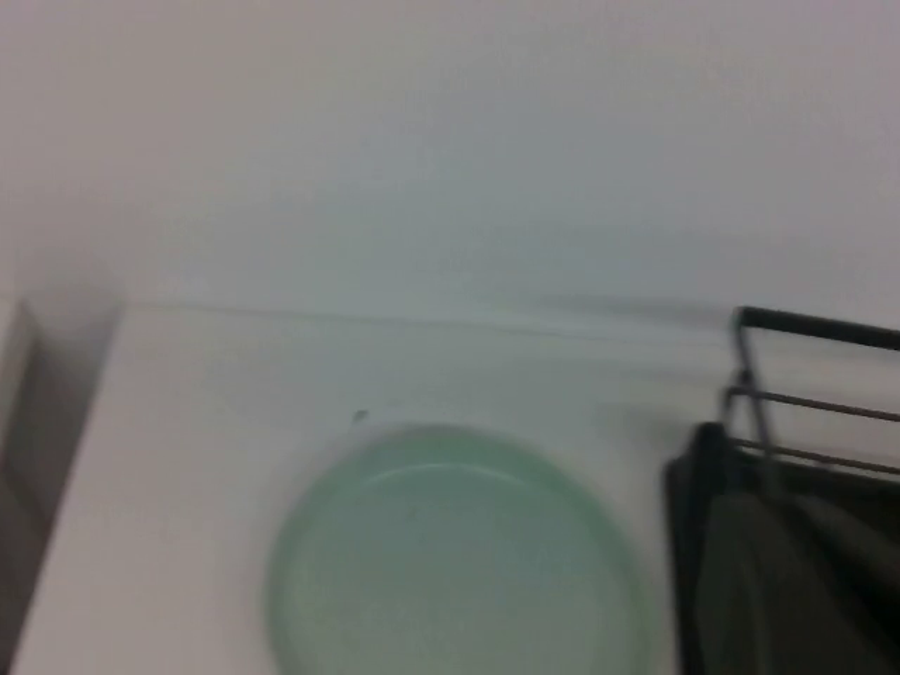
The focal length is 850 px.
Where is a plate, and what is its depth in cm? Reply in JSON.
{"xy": [450, 564], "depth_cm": 45.2}
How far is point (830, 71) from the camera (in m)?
0.45
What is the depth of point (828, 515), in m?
0.10
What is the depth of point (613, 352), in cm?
57.1
